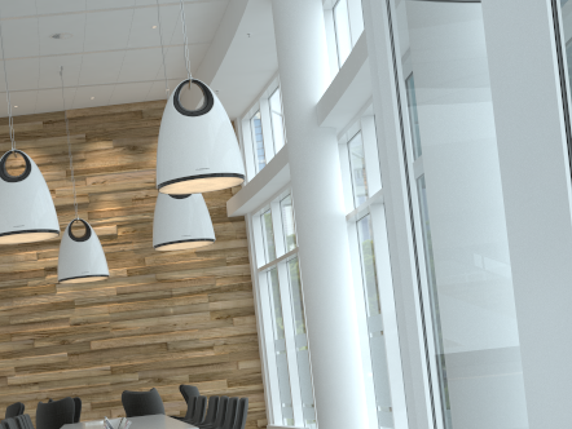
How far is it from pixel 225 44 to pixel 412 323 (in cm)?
1285

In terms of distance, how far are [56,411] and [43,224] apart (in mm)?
5269

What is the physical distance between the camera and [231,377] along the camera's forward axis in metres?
22.1

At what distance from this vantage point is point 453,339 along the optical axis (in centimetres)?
566

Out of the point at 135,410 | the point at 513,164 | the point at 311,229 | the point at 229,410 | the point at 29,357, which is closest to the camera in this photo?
the point at 513,164

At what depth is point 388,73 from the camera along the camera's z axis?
5.94 meters

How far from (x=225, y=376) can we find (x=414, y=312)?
1660 cm

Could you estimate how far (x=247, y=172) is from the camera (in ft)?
73.5

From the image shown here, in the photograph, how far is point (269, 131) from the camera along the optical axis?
68.9 feet

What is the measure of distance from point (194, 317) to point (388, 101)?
1660cm

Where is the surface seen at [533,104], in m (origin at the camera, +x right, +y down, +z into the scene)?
(0.58, -0.25, 2.87)

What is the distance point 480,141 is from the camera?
559 cm

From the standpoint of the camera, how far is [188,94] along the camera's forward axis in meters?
22.0

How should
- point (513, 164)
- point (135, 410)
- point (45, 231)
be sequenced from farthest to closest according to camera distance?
point (135, 410), point (45, 231), point (513, 164)

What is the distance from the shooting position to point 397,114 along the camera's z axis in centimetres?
593

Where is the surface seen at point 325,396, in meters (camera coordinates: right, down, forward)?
(0.52, 2.35, 14.90)

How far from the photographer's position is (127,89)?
21616 millimetres

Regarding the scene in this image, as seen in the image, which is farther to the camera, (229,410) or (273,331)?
(273,331)

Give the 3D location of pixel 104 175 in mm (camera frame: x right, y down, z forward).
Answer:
(-3523, -779, 22352)

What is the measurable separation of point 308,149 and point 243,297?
756 cm

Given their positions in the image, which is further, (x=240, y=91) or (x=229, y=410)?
(x=240, y=91)

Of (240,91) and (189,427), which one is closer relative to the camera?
(189,427)

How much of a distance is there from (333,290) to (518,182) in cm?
1218
